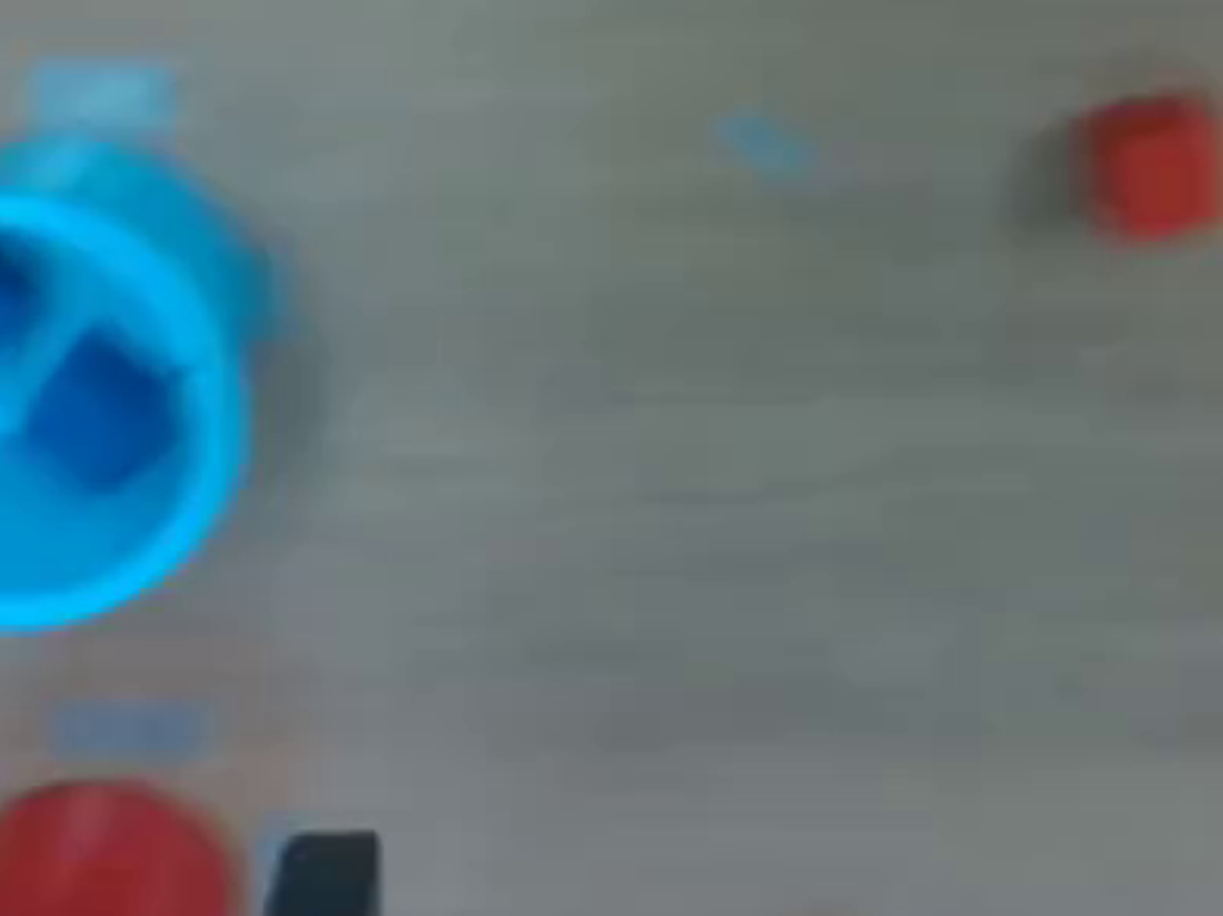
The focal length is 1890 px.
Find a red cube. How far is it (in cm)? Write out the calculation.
Pixel: (1159, 153)
Endpoints: (1150, 93), (1170, 237)
Size in the image = √((1170 − 1150)² + (237 − 93)²) = 145 px
True size ≈ 3.6 cm
Depth = focal length × true size ÷ size in the image = 1890 × 3.6 ÷ 145 = 46.9 cm
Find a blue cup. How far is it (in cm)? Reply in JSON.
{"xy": [1, 379], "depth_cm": 47.0}
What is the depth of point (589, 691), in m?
0.513
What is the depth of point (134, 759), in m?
0.518
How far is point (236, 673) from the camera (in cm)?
50.9
